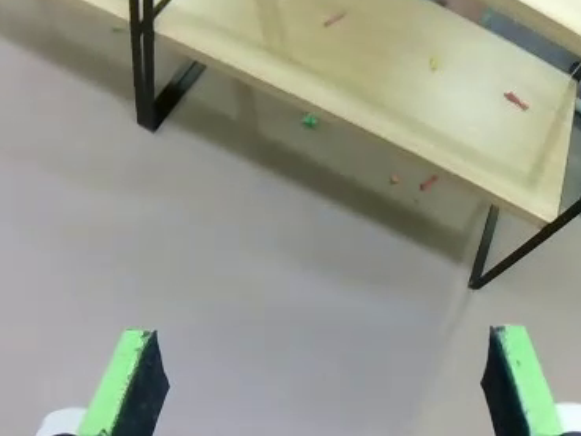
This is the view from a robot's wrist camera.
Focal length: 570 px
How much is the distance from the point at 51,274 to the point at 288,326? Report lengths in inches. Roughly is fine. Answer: 9 in
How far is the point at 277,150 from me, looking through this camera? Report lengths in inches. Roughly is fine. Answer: 25 in
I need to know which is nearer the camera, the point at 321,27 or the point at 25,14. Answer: The point at 321,27
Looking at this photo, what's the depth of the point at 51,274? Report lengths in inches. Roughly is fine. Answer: 21 in
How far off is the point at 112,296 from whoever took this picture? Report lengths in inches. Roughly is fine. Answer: 21 in
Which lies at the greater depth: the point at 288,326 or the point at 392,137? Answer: The point at 288,326
